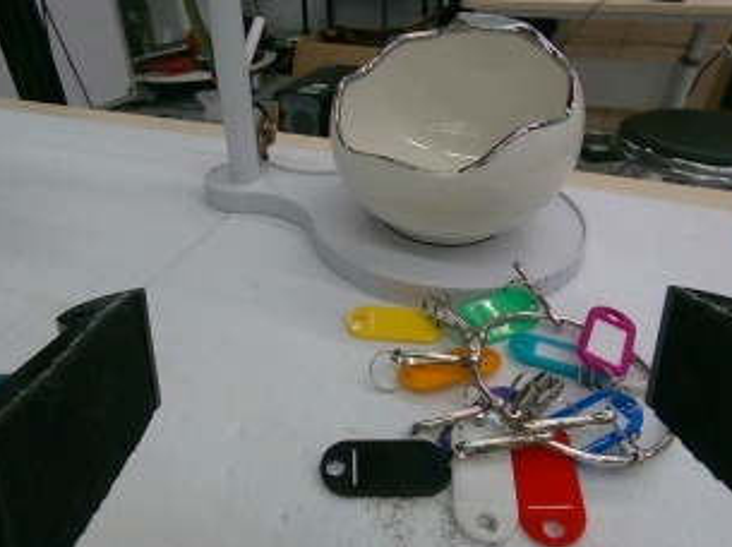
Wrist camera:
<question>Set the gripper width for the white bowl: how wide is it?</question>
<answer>5.0 inches.</answer>
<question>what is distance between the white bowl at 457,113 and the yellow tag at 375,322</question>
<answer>6.0 inches.</answer>
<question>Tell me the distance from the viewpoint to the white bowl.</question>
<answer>12.8 inches.</answer>
